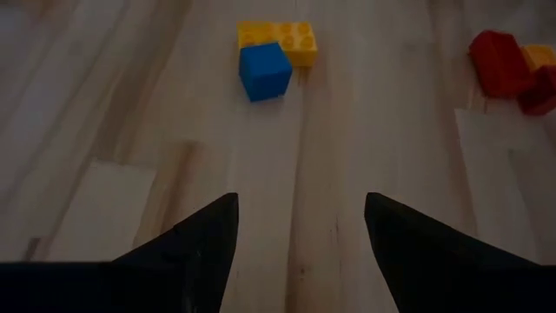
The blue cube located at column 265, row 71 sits 197 millimeters from the camera.
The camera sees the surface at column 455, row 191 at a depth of 215 millimeters.
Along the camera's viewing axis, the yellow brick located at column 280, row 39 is 226 millimeters out.
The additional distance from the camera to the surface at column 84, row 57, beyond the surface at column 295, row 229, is 30 millimeters.
